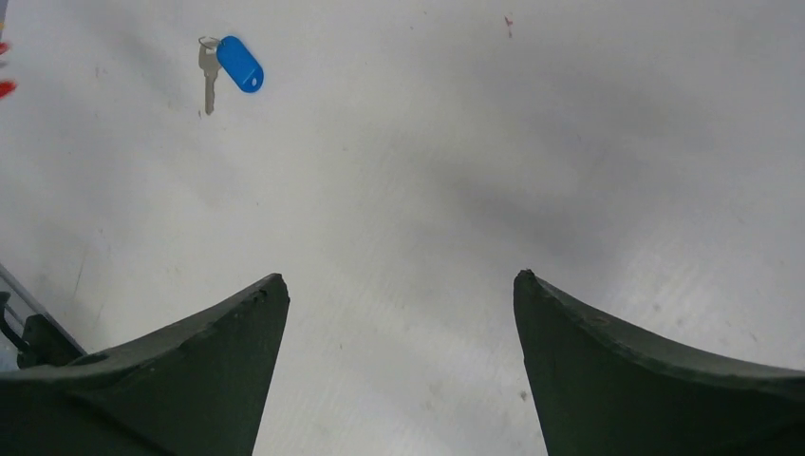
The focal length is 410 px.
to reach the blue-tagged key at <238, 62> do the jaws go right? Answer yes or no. no
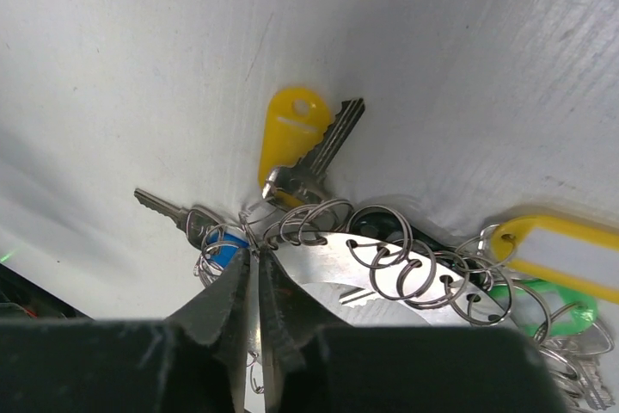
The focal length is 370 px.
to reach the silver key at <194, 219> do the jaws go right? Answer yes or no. no
